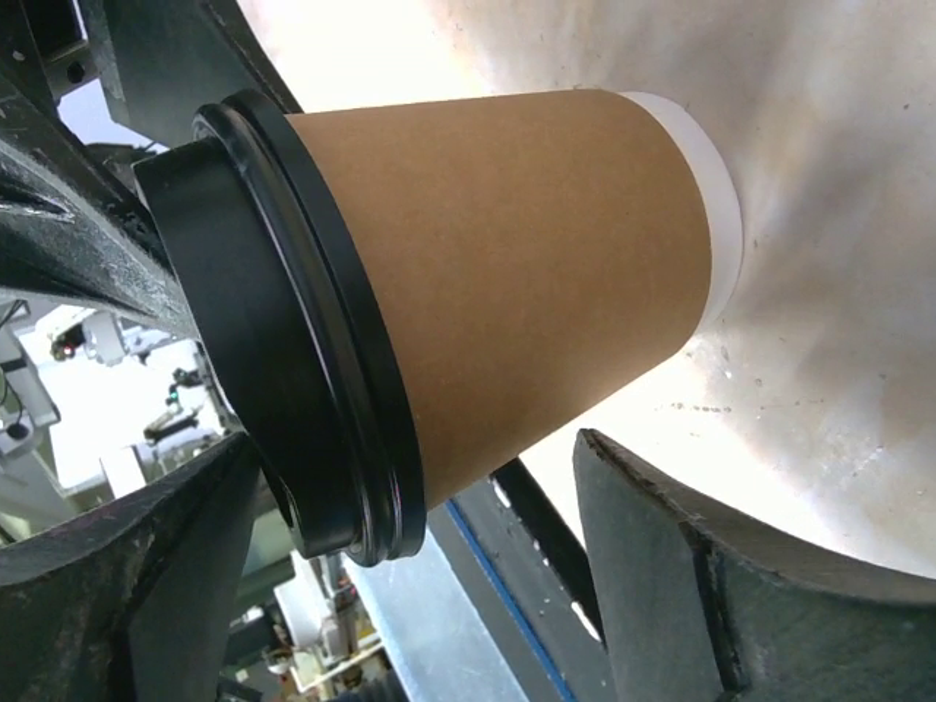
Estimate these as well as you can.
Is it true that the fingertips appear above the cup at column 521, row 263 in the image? No.
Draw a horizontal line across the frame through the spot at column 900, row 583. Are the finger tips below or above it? The finger tips appear above the spot at column 900, row 583 in the frame.
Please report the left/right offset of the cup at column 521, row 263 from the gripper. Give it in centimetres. That's 1.7 centimetres to the right.
